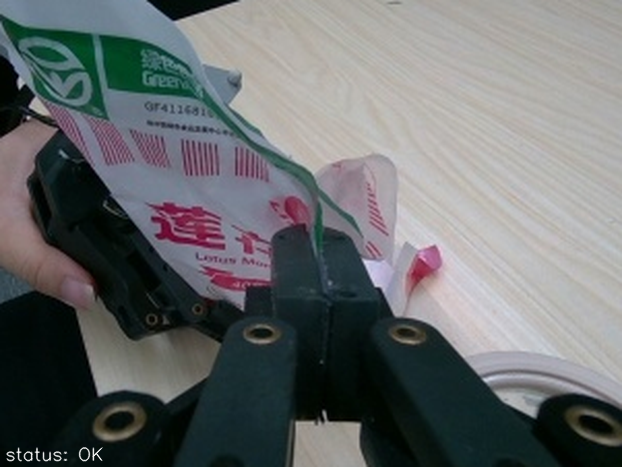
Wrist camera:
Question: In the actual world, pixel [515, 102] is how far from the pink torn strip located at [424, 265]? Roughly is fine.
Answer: Roughly 180 millimetres

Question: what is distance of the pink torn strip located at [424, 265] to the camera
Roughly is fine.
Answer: Roughly 265 millimetres

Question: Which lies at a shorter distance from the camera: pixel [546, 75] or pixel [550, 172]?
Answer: Pixel [550, 172]

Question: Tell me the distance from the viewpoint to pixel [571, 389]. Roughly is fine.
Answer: Roughly 126 millimetres

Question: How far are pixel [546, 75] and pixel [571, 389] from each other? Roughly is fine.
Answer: Roughly 335 millimetres

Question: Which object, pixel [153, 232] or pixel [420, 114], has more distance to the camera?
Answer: Pixel [420, 114]

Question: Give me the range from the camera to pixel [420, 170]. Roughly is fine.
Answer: Roughly 315 millimetres

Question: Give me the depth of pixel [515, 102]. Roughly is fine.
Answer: Roughly 362 millimetres

